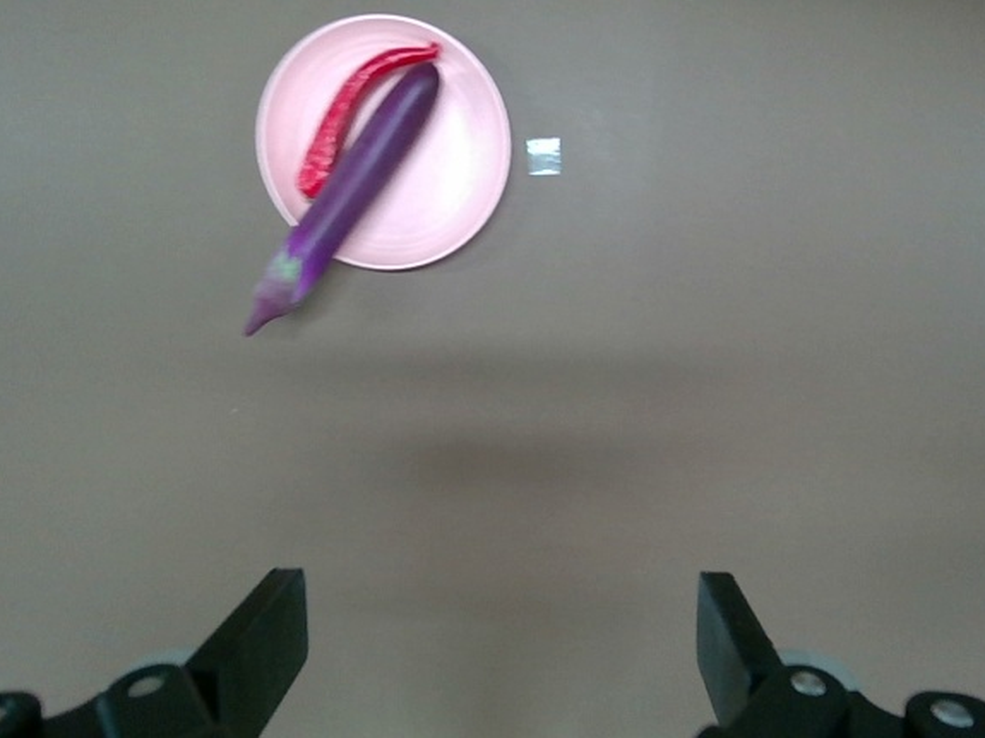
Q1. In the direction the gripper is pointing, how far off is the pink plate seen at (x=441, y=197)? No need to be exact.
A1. About 16 inches.

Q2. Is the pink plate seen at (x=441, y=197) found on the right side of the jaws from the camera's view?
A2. No.

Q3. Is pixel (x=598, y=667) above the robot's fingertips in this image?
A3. No.

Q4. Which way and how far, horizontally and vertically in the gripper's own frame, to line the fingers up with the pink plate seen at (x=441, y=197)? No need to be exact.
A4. Left by 3 inches, then up by 6 inches.

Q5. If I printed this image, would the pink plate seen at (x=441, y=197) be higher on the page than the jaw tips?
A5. Yes.

